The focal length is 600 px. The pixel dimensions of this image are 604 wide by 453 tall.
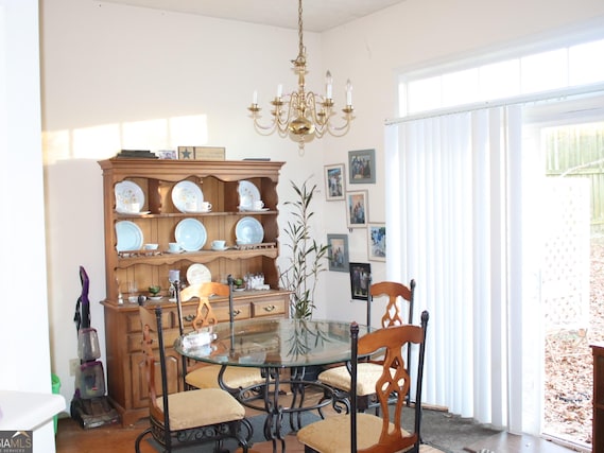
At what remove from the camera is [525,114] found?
3978mm

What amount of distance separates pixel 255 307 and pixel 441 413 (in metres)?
1.66

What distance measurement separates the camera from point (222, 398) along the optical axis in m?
3.44

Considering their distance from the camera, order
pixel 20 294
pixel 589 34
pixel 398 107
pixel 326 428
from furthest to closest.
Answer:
1. pixel 398 107
2. pixel 589 34
3. pixel 326 428
4. pixel 20 294

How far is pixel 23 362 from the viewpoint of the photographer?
2.11 meters

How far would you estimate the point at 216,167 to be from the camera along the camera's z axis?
490 centimetres

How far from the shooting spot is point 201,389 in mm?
3616

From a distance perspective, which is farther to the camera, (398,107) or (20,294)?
(398,107)

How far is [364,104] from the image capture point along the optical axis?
527 centimetres

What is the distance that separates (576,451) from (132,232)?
11.5 ft

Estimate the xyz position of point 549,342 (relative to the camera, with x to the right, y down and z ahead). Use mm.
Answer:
(1647, 770, 4016)

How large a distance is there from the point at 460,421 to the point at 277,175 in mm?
2444

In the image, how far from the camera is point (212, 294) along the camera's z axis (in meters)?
4.34

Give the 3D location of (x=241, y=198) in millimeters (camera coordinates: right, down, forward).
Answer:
(-523, -239, 5233)

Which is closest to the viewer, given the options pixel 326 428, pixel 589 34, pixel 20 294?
pixel 20 294

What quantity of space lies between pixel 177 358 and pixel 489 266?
7.85ft

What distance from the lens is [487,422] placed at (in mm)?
4209

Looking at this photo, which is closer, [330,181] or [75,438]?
[75,438]

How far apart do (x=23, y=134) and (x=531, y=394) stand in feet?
11.5

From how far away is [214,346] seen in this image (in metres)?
3.53

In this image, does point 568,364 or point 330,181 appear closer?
point 568,364

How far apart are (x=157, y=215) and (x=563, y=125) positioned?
295 cm

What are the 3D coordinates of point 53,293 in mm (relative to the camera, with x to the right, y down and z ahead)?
(-1873, 504, 4567)
